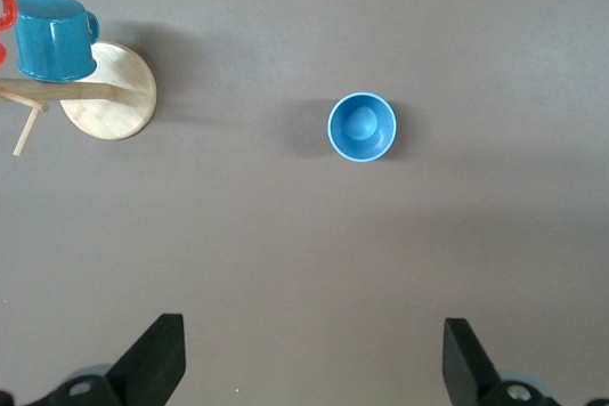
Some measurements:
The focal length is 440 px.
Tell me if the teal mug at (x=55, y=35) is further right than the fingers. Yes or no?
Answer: No.
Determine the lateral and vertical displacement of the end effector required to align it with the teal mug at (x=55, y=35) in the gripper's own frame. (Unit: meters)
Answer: left: 0.281 and up: 0.179
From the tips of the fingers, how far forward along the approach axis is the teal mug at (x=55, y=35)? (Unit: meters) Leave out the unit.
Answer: 0.296
